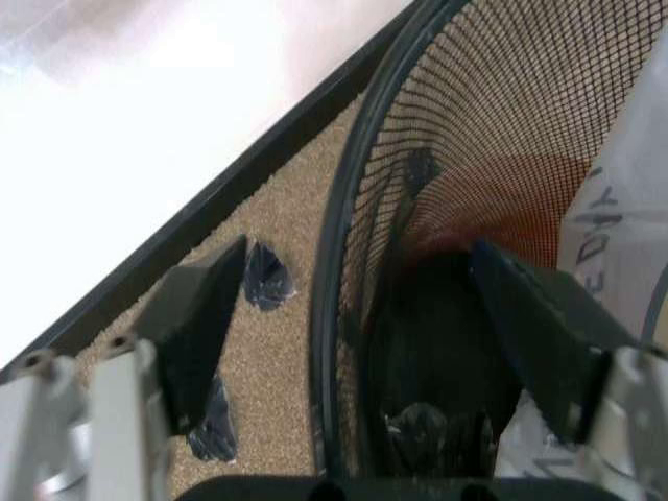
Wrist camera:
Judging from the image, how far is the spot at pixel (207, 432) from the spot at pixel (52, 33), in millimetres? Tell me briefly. Just about 273 mm.
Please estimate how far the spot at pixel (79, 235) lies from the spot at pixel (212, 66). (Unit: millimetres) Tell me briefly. The distance is about 149 mm.
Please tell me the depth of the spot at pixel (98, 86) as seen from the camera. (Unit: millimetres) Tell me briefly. 210 mm, roughly.
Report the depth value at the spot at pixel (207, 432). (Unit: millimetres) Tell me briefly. 336 mm from the camera.
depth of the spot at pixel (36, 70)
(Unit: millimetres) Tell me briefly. Approximately 184 mm.
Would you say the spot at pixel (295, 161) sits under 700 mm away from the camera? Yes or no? yes
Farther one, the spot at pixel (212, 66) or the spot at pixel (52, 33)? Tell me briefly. The spot at pixel (212, 66), by depth.
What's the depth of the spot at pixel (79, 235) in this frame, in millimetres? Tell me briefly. That's 271 mm.
